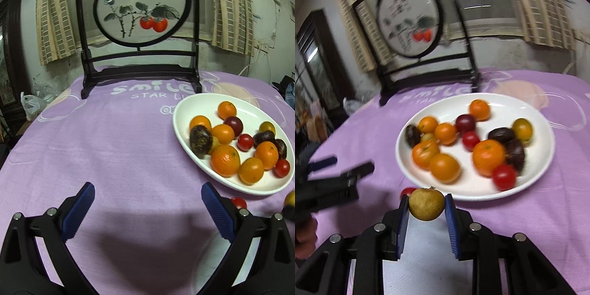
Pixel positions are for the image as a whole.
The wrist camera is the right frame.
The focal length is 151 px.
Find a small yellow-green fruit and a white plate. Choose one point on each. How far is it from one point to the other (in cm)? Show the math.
Small yellow-green fruit: pixel (427, 204), depth ≈ 10.8 cm
White plate: pixel (479, 196), depth ≈ 14.1 cm
Gap across the image ≈ 5.1 cm
Depth gap = 14.1 - 10.8 = 3.3 cm
Total distance = √(gap across the image² + depth gap²) = √(5.1² + 3.3²) = 6.1 cm
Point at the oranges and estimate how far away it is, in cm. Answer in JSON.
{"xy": [444, 168], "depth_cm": 17.7}
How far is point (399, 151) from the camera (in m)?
0.231
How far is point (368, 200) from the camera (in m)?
0.229
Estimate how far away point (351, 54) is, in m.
1.096
